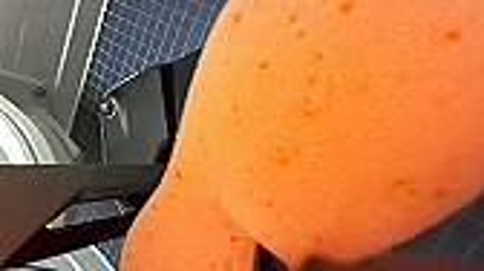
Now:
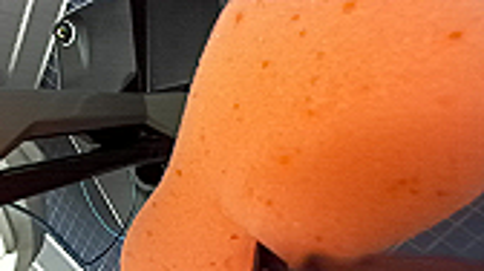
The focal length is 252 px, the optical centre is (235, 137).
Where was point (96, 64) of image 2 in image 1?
[134, 134]
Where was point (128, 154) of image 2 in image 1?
hidden
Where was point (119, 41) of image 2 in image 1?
[153, 114]
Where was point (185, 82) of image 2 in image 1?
hidden
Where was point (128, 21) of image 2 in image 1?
[159, 96]
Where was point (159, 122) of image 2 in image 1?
hidden
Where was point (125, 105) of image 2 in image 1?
hidden
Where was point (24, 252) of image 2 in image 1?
out of view
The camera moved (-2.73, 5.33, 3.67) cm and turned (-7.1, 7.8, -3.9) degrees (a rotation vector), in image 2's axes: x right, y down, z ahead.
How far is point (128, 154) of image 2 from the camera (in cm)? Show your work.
Match in image 1: hidden, so can't triangulate
Estimated depth ≈ 26.7 cm
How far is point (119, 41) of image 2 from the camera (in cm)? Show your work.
Match in image 1: (153, 114)
Lens distortion: small
Corrected for the turn = (153, 114) rotated by (7.1, -7.8, 3.9) degrees = (114, 72)
Parallax in y = 72 − 41 = 31 px
Pixels from centre = 72 − 137 = -65 px
Depth = (focal length × move down − pixels from centre × move ahead) / parallax = (252 × 5.33 − (-65) × 3.67) / 31 = (1343.16 − (-238.55)) / 31 = 1581.71 / 31 = 51.0 cm
